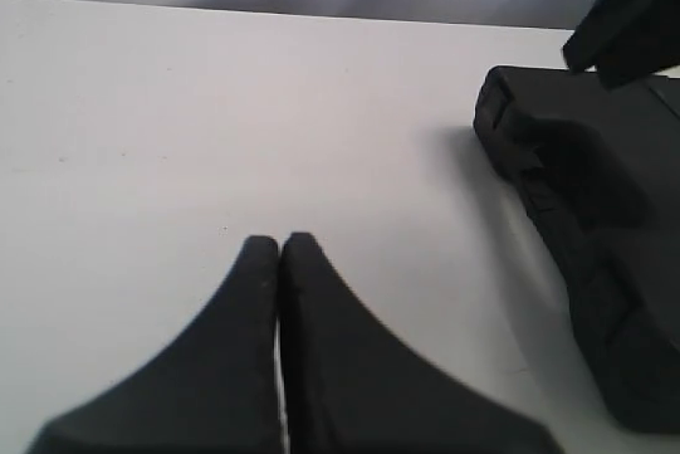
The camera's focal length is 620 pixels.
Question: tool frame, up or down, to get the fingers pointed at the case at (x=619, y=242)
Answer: down

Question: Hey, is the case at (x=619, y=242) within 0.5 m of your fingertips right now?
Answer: yes

